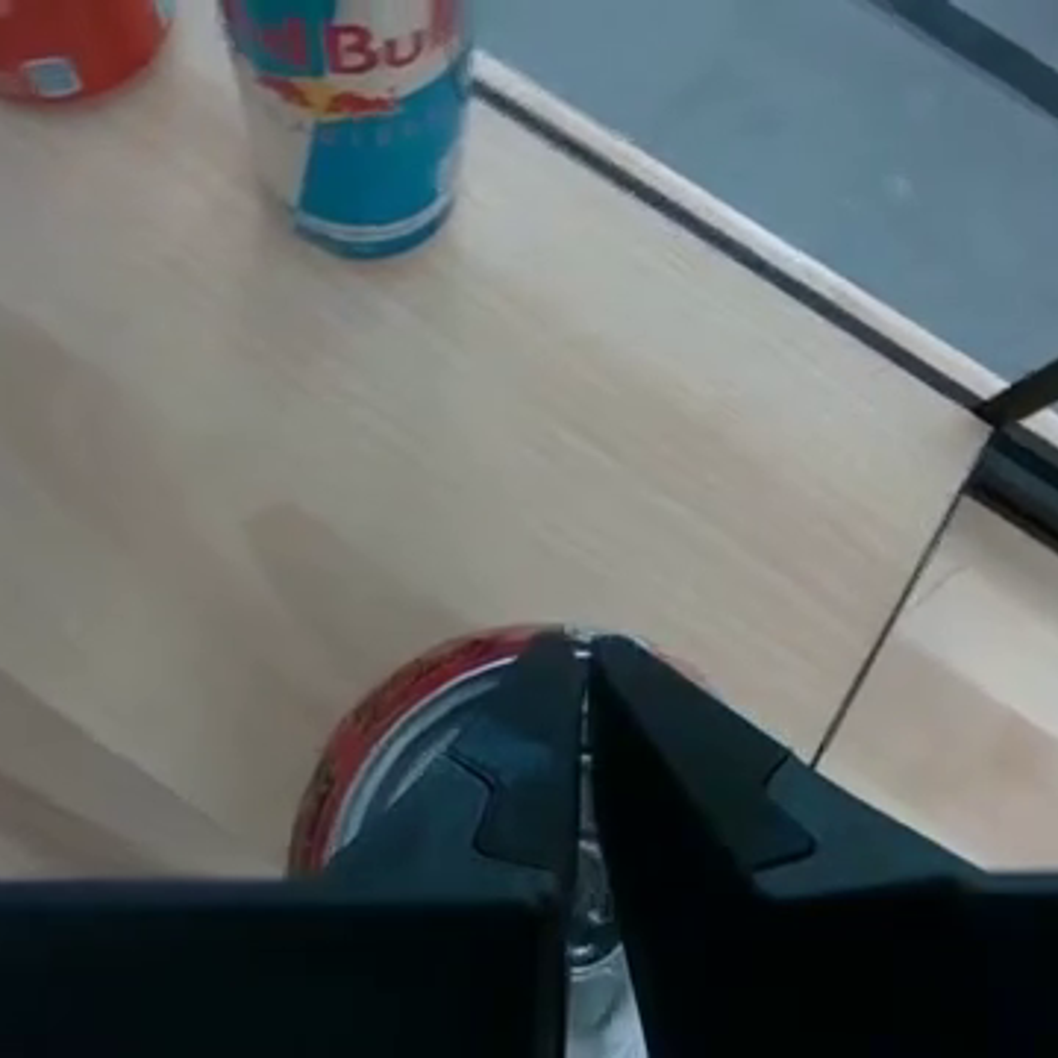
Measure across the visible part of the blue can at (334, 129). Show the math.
True size ≈ 4.8 cm
Edges: (248, 129), (462, 129)
Size in the image = 462 − 248 = 214 px
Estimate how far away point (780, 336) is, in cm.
25.9
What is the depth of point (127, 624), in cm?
22.6
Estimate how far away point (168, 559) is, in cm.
23.0
